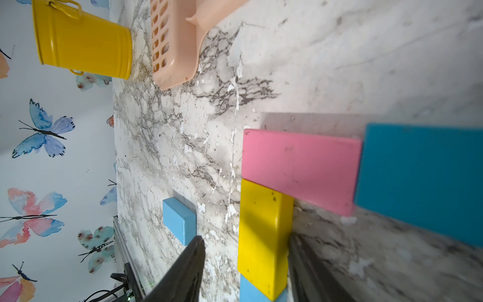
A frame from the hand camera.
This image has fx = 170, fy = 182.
Query: In the real world, how wide is the pink block @ x=306, y=166, in millimetres? Leave out the unit.
Result: 28
